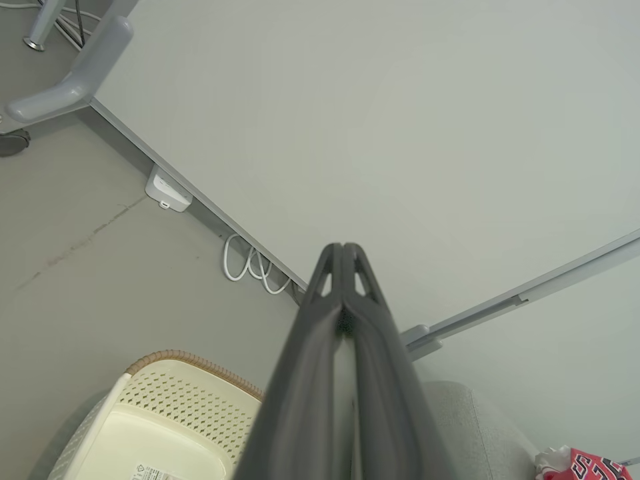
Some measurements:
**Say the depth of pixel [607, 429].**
1090 mm

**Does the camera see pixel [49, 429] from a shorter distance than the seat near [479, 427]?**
Yes

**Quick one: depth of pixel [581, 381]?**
954 mm

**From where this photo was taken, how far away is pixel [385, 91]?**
568 mm

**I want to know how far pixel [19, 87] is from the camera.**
628 mm

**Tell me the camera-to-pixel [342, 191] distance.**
692 mm

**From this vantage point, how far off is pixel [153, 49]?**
582 mm

